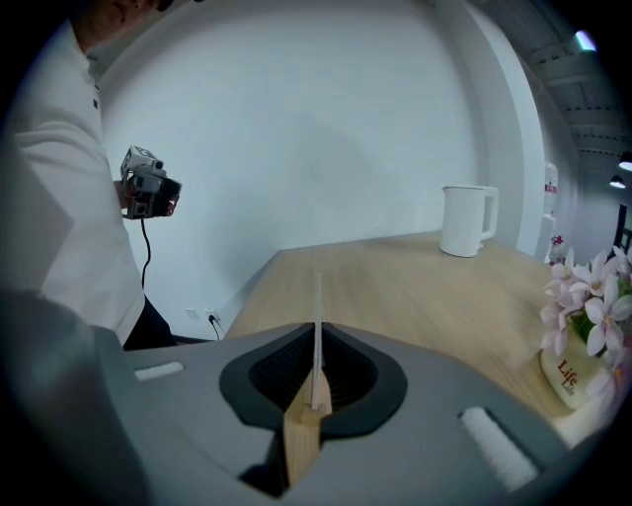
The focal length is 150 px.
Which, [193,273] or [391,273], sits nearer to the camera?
[391,273]

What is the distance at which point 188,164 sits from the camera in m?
0.547

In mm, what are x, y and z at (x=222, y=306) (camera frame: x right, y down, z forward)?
(-596, 352, 818)

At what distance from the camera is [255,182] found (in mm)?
590

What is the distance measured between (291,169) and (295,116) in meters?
0.238

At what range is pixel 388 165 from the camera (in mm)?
562

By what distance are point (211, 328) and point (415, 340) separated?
4.096 feet

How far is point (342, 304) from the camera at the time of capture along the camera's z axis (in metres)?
0.300

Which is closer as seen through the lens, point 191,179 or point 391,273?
point 391,273

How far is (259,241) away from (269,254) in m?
0.077

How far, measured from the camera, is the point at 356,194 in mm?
607

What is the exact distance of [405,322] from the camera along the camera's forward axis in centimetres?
22.5

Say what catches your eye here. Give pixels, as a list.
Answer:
- thin card (318,325)

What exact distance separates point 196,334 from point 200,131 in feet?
4.632

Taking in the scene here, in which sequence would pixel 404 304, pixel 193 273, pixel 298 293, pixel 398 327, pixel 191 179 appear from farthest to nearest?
pixel 193 273, pixel 191 179, pixel 298 293, pixel 404 304, pixel 398 327

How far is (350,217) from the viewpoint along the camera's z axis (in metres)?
0.642

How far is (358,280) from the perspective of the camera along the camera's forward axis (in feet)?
1.226

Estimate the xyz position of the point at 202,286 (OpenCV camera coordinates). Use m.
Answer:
(-0.699, 0.215, 0.771)
